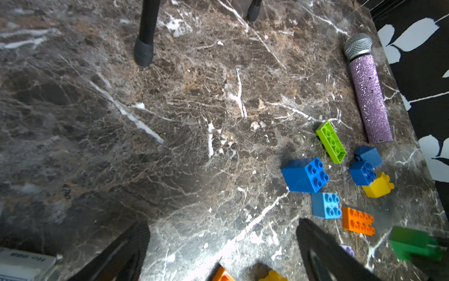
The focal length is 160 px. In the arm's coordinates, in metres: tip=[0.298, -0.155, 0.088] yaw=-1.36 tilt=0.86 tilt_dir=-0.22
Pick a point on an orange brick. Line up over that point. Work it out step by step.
Orange brick: pixel (357, 220)
Where the gripper would land: (188, 210)
Offset right in the image: about 0.281 m
Offset up in the image: about -0.030 m
Image right, in the arm's axes = (cos(yaw), sin(yaw)) = (cos(-1.36), sin(-1.36)) = (0.209, -0.978)
Image up, in the arm's axes = (-sin(yaw), cos(yaw)) = (0.978, 0.209)
Move = offset right * image right + offset up * image up = 0.281 * (0.209, -0.978) + (-0.030) * (0.978, 0.209) = (0.029, -0.281) m
New position = tip + move = (0.298, -0.155) + (0.029, -0.281) = (0.327, -0.436) m
Length of the move = sqrt(0.029^2 + (-0.281)^2) = 0.282 m
Already lined up (within 0.02 m)? 0.282 >= 0.02, so no
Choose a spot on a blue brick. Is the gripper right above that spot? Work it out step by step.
Blue brick: pixel (306, 177)
Where the gripper would land: (188, 210)
Offset right in the image: about 0.135 m
Offset up in the image: about 0.030 m
Image right, in the arm's axes = (cos(yaw), sin(yaw)) = (cos(-1.36), sin(-1.36)) = (0.209, -0.978)
Image up, in the arm's axes = (-sin(yaw), cos(yaw)) = (0.978, 0.209)
Move = offset right * image right + offset up * image up = 0.135 * (0.209, -0.978) + 0.030 * (0.978, 0.209) = (0.058, -0.126) m
New position = tip + move = (0.298, -0.155) + (0.058, -0.126) = (0.356, -0.281) m
Length of the move = sqrt(0.058^2 + (-0.126)^2) = 0.139 m
Lined up (within 0.02 m)? 0.139 >= 0.02, so no
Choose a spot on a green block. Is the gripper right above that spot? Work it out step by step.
Green block: pixel (326, 134)
Where the gripper would land: (188, 210)
Offset right in the image: about 0.229 m
Offset up in the image: about 0.100 m
Image right, in the arm's axes = (cos(yaw), sin(yaw)) = (cos(-1.36), sin(-1.36)) = (0.209, -0.978)
Image up, in the arm's axes = (-sin(yaw), cos(yaw)) = (0.978, 0.209)
Move = offset right * image right + offset up * image up = 0.229 * (0.209, -0.978) + 0.100 * (0.978, 0.209) = (0.146, -0.203) m
New position = tip + move = (0.298, -0.155) + (0.146, -0.203) = (0.444, -0.358) m
Length of the move = sqrt(0.146^2 + (-0.203)^2) = 0.250 m
Lined up (within 0.02 m)? 0.250 >= 0.02, so no
